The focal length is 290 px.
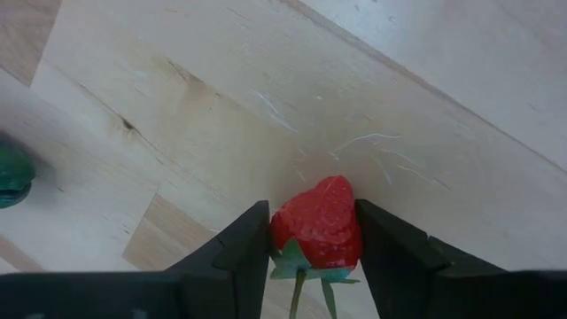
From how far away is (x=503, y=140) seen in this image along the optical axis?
0.320 feet

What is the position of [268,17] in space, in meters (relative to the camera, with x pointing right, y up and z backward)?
(-0.006, 0.052, -0.104)

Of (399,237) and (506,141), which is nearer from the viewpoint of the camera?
(399,237)

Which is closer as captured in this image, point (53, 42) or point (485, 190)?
point (485, 190)

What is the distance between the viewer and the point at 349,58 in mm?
102

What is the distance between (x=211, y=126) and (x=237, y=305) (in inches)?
2.88

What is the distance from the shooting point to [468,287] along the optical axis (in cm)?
4.7

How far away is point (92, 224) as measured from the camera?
13.3 centimetres

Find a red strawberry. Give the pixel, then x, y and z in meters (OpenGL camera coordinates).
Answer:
(316,221), at (0.010, -0.019, -0.090)

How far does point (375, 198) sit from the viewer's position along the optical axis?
0.355ft

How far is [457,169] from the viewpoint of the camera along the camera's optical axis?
4.00 inches

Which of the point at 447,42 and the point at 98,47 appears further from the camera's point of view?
the point at 98,47

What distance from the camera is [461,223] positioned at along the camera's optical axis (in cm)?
10.4

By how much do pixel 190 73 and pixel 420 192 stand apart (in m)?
0.098

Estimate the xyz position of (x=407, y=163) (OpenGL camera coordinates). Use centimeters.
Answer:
(4.5, -0.1, -10.4)

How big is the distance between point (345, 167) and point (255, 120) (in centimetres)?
3.9

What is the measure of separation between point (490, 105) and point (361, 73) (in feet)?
0.146

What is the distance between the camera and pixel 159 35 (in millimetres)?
113
